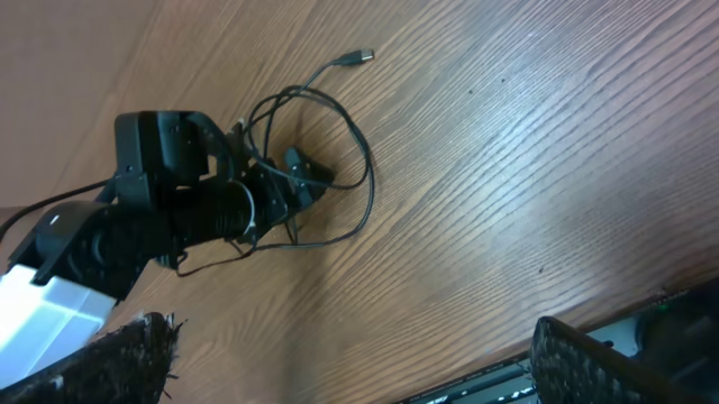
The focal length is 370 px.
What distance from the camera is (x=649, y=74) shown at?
30.6cm

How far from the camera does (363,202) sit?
1.506 feet

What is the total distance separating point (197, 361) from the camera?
0.67 meters

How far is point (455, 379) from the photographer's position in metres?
0.42

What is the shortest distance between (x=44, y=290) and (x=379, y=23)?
40.0cm

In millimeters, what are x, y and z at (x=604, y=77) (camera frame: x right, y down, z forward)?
(222, -109, 322)

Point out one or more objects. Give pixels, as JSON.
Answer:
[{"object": "cables", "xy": [369, 168]}]

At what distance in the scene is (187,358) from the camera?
2.241ft

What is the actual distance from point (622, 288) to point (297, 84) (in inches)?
17.10

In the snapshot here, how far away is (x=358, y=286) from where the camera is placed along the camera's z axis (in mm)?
473

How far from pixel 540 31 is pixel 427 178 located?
0.591 feet

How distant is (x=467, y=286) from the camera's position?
1.318 ft

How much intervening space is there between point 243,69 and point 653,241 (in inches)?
21.15

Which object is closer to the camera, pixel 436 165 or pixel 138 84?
pixel 436 165

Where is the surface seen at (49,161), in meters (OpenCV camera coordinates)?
(-0.698, -0.089, 0.823)

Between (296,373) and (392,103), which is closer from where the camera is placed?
(392,103)

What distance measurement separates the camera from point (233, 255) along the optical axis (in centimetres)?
59.0

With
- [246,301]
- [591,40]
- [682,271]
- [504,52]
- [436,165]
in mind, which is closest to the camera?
[682,271]
